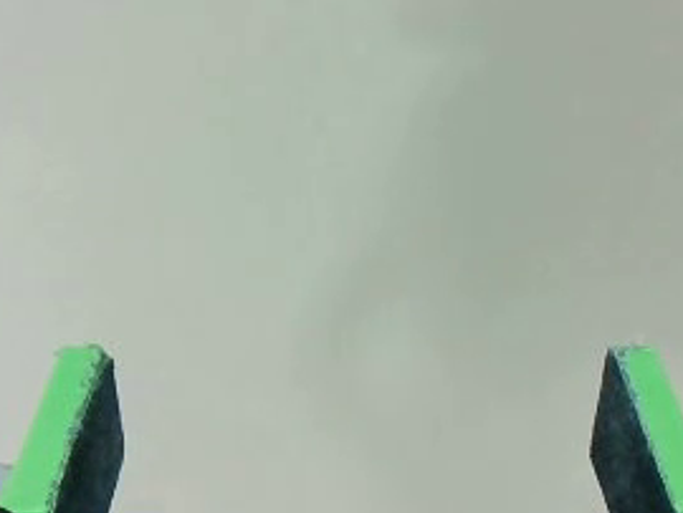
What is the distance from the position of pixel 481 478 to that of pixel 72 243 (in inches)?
7.70

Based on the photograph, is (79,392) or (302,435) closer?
(79,392)

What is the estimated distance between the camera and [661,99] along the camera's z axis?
33.8 centimetres

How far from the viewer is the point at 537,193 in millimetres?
347

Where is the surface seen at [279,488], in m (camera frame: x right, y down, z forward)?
(-0.026, 0.099, 0.381)

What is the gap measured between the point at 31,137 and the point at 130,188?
0.141ft

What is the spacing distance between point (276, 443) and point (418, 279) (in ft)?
0.30

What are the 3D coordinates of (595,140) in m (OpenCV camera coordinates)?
(0.098, -0.044, 0.341)

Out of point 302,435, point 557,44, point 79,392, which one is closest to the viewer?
point 79,392

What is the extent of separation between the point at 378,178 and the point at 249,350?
8.5 centimetres

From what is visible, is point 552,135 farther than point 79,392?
Yes

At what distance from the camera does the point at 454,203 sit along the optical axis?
34.6 centimetres

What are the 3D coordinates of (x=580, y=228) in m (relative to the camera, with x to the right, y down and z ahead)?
(0.094, -0.010, 0.352)

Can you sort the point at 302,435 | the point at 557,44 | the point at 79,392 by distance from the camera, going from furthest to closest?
the point at 302,435 → the point at 557,44 → the point at 79,392

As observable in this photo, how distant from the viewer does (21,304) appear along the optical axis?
13.91 inches

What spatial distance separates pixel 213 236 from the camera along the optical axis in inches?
13.66

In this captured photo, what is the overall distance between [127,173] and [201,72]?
48 mm

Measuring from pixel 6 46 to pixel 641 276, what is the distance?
0.27m

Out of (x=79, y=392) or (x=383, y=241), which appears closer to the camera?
(x=79, y=392)

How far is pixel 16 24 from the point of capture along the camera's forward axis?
321 millimetres

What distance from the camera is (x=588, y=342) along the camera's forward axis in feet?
1.20

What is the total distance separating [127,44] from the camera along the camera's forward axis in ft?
1.07

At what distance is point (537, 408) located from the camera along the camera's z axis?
37.5cm
